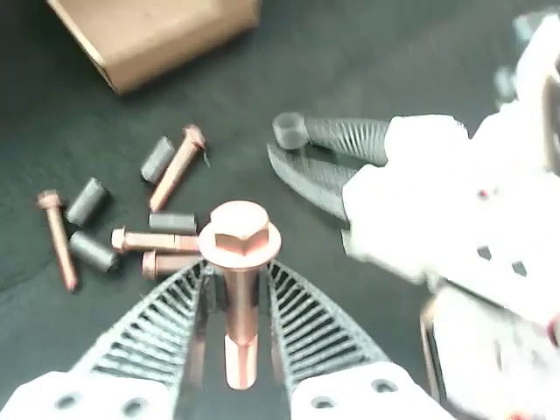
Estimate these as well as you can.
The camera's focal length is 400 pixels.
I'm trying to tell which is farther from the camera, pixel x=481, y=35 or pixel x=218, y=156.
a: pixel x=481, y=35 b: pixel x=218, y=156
a
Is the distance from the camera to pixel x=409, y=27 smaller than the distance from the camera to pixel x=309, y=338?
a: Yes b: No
b
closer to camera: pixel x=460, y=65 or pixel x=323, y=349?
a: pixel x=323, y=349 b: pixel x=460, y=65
a
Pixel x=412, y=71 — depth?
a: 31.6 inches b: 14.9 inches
b
